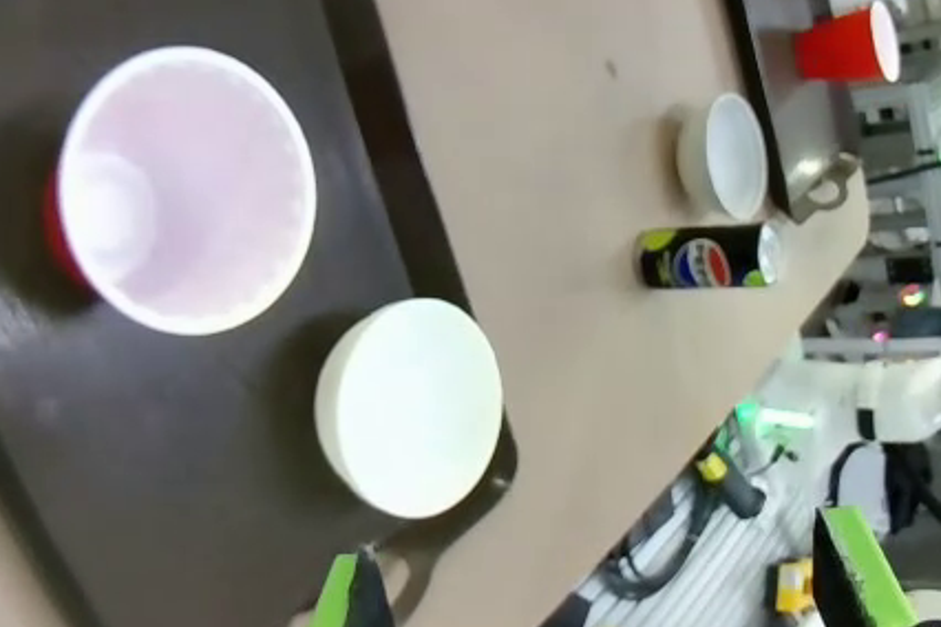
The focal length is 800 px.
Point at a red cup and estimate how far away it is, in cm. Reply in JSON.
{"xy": [853, 49], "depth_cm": 88.6}
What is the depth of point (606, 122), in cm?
63.4
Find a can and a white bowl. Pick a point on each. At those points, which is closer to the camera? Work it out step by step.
Can: pixel (681, 259), depth ≈ 62.0 cm
White bowl: pixel (411, 383), depth ≈ 39.5 cm
Compare the depths: 39.5 < 62.0
Answer: white bowl
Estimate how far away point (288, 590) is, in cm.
38.0
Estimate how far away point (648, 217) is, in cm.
67.3
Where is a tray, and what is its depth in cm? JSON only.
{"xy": [175, 502], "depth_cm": 33.6}
